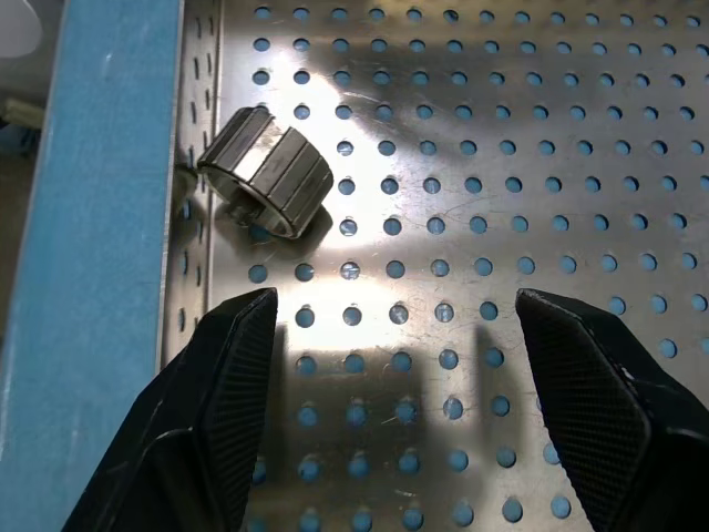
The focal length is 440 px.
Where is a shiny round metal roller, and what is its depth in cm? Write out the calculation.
Pixel: (271, 177)
Endpoints: (216, 138), (315, 212)
Apparent size = √((315 - 216)² + (212 - 138)²) = 124 px
Actual size ≈ 3.2 cm
Depth = focal length × actual size / apparent size = 440 × 3.2 / 124 = 11.4 cm
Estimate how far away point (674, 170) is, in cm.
15.8
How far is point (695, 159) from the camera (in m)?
0.160
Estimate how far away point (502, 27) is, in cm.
16.9
